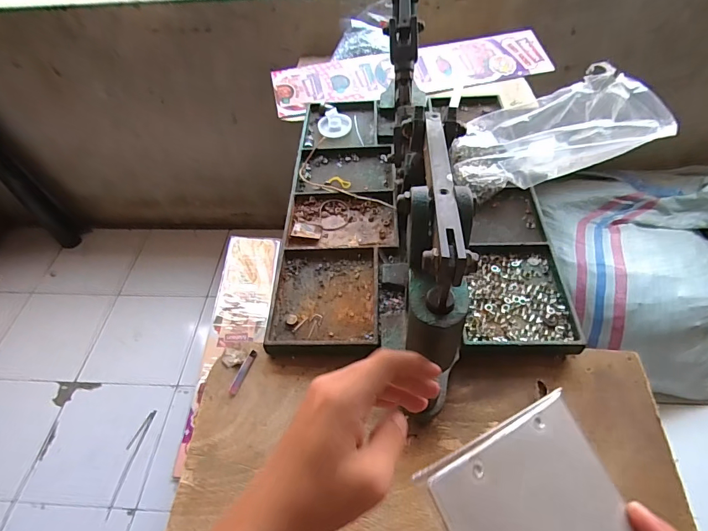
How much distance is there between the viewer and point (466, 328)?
471 mm

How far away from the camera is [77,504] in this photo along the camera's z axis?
1090mm

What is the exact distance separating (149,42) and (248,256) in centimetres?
68.0

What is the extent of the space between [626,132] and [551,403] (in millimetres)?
390

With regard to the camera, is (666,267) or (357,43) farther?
(666,267)

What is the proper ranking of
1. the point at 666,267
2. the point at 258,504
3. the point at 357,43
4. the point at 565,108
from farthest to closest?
the point at 666,267
the point at 357,43
the point at 565,108
the point at 258,504

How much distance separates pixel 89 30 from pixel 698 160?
191.4 cm

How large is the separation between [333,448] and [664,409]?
1.326 m

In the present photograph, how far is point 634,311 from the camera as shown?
40.29 inches

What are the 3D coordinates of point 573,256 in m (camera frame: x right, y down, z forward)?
(0.589, -0.024, 1.111)

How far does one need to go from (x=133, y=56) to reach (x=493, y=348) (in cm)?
132.7

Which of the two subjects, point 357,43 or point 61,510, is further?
point 61,510

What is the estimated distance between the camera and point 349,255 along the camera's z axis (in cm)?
56.0

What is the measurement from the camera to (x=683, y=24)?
1017 mm

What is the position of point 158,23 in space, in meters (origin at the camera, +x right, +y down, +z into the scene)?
(-0.530, -0.656, 1.122)

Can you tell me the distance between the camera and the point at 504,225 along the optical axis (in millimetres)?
581

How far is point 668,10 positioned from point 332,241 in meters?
1.058

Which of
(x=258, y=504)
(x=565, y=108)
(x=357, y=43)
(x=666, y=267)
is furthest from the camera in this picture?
(x=666, y=267)

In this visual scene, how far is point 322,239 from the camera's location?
1.918ft

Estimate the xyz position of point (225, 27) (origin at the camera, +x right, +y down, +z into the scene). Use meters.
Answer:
(-0.341, -0.632, 1.100)

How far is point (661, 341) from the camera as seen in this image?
3.373 feet

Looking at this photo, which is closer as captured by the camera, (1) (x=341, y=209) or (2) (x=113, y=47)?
(1) (x=341, y=209)

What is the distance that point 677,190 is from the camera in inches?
46.69
